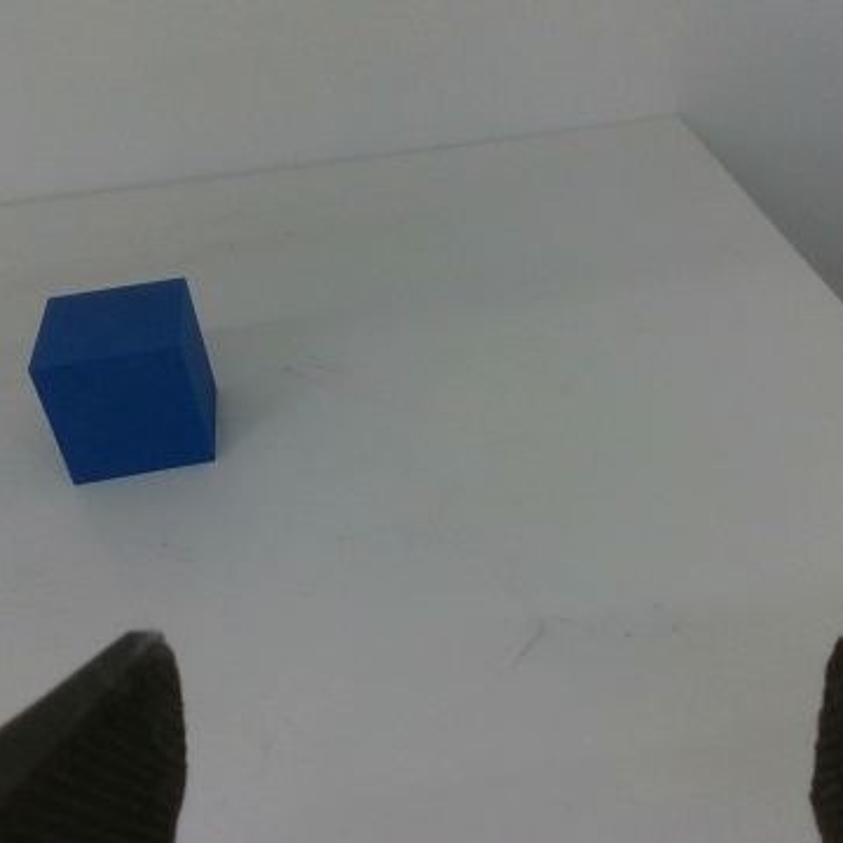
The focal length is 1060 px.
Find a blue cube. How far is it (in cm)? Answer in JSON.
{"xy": [120, 378], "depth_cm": 36.1}
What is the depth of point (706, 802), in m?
0.258
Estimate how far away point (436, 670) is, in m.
0.300
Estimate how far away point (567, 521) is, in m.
0.346
